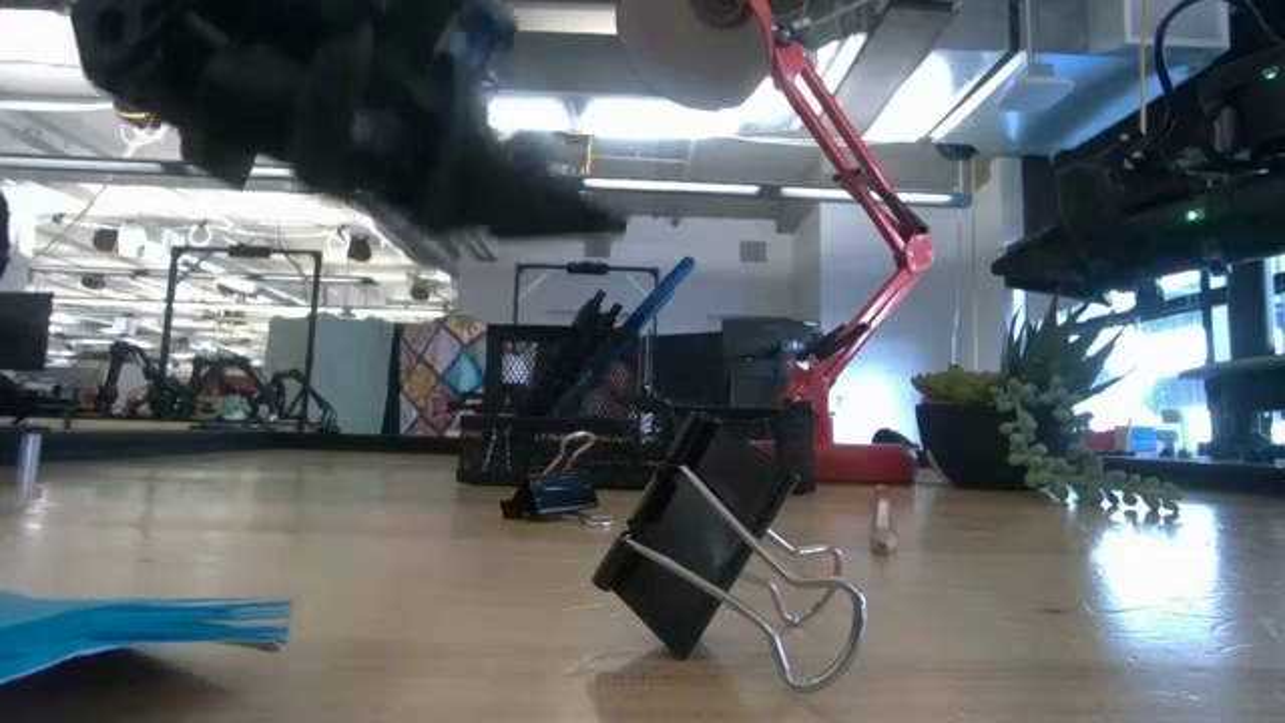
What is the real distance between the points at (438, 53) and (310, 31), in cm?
7.9
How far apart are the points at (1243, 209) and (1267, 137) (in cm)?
4.7
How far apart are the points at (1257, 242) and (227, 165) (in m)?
0.622
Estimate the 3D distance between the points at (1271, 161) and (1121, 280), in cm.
11.8
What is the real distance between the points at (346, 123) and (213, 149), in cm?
15.3
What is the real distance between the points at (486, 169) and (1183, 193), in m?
0.485
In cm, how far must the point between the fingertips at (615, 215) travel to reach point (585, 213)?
2.2
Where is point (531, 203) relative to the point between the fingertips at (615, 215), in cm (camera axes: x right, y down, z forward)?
-3.5, -0.1, -2.0
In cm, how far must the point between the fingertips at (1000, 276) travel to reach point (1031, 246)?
4.5
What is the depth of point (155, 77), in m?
0.314
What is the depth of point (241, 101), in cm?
30.3
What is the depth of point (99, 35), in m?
0.309
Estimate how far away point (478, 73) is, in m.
0.325
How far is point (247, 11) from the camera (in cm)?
32.8
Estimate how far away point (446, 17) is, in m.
0.281
